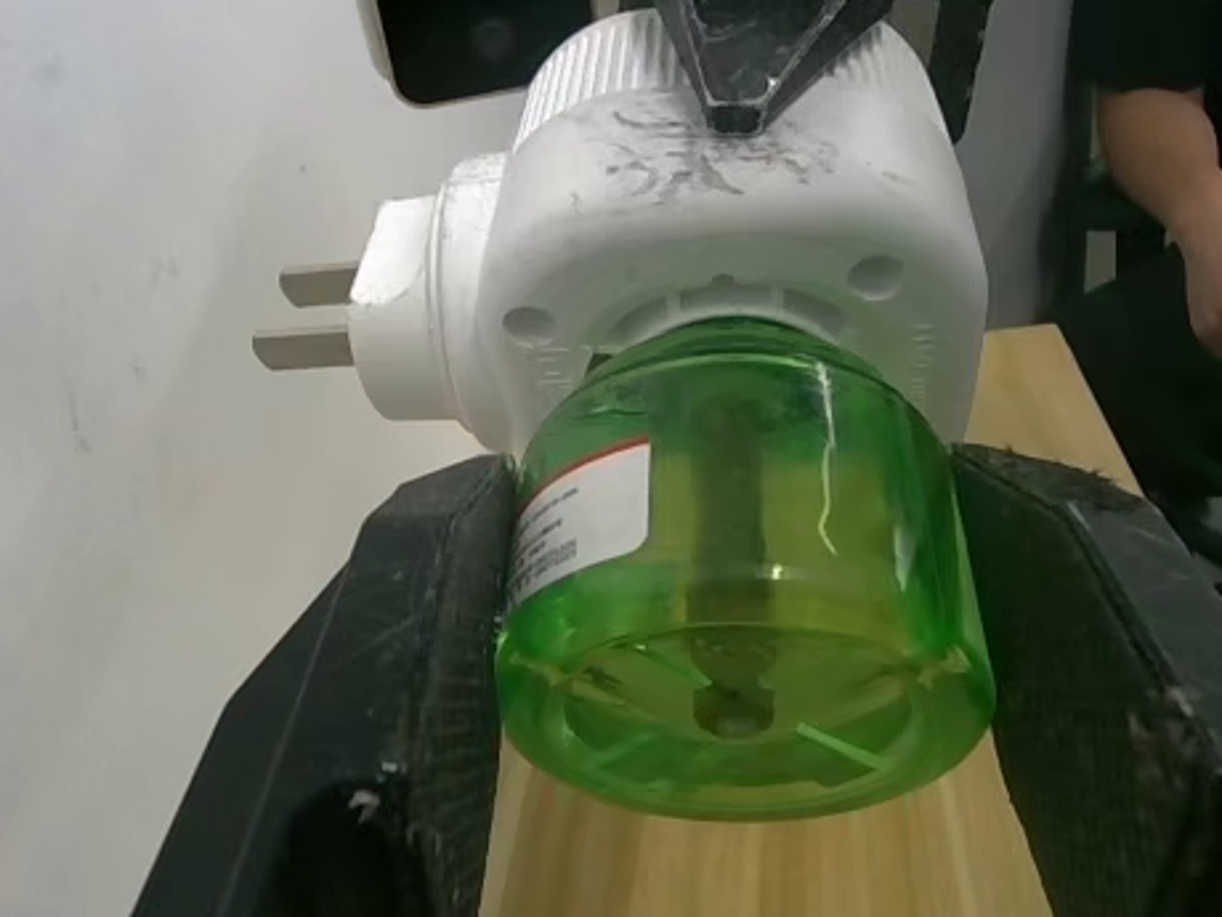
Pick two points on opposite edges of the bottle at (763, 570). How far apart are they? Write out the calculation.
Physical size ~ 3.6 cm
Opposite edges: (511, 570), (968, 570)
Apparent size = 968 - 511 = 457 px
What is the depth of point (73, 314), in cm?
34.5
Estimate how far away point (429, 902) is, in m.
0.064
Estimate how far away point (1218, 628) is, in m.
0.067
